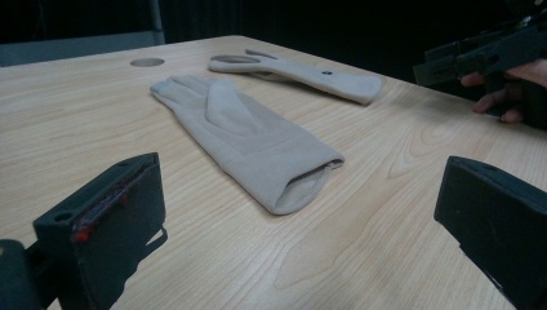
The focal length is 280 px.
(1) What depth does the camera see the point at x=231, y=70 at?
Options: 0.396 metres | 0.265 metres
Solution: 0.396 metres
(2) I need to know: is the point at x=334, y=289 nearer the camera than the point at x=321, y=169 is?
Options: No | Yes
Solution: Yes
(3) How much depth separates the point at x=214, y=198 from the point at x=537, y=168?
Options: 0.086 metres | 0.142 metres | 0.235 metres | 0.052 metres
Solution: 0.052 metres
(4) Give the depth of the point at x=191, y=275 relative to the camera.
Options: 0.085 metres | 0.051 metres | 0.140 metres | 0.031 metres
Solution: 0.140 metres
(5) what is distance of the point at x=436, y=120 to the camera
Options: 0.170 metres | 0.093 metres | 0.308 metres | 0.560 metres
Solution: 0.308 metres
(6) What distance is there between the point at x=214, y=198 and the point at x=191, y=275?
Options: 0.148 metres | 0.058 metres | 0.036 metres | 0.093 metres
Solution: 0.058 metres
